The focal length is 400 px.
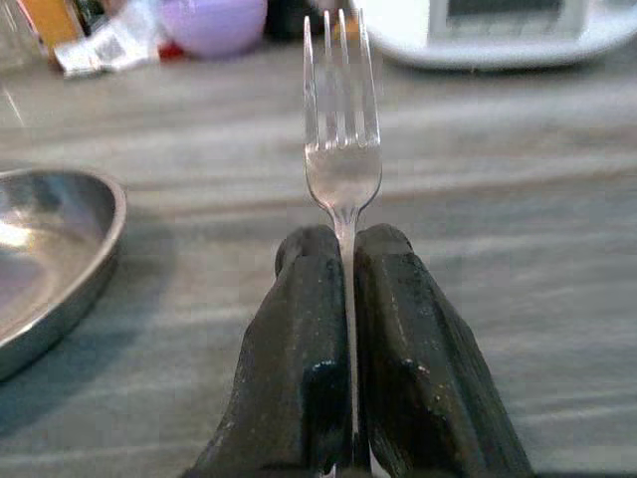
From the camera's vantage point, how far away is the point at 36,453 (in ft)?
0.415

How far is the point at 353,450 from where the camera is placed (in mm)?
69

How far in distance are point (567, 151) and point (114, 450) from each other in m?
0.268

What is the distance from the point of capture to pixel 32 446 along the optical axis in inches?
5.06

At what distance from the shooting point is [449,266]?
0.569ft

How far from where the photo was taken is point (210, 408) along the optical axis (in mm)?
132

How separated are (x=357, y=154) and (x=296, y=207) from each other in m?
0.100

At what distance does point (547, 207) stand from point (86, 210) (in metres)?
0.231

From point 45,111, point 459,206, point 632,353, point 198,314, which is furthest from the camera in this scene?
point 45,111

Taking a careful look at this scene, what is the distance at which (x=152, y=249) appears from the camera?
0.202 meters

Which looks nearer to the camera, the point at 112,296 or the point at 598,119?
the point at 112,296

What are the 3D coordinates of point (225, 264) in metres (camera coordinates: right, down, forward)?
(-0.042, 0.014, 0.189)

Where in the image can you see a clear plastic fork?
[341,149]

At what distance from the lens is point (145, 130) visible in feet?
1.141

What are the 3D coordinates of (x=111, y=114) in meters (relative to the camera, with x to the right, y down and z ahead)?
(-0.200, -0.117, 0.397)

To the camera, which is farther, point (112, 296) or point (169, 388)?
point (112, 296)

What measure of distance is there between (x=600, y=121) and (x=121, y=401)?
31.3 cm

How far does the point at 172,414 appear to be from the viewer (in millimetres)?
132
